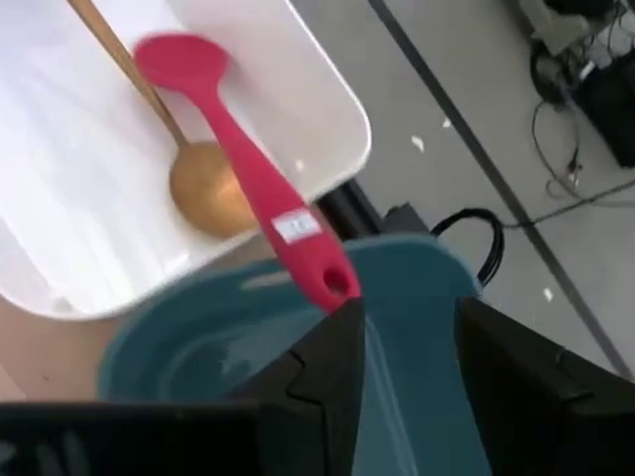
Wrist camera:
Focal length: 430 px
Input: From the jaws, how far left or right is the gold spoon at (200, 179)?
a. left: 8.7 cm b. right: 8.7 cm
Output: a.
Input: Current distance from fingertips to the teal tub at (246, 329)?
a. 11.6 cm b. 7.2 cm c. 4.4 cm
Output: a.
Input: In the direction the fingers point, how far is the white tub at (326, 113) ahead of the jaws?
a. 7.1 cm b. 10.2 cm c. 21.0 cm d. 14.7 cm
Output: b.
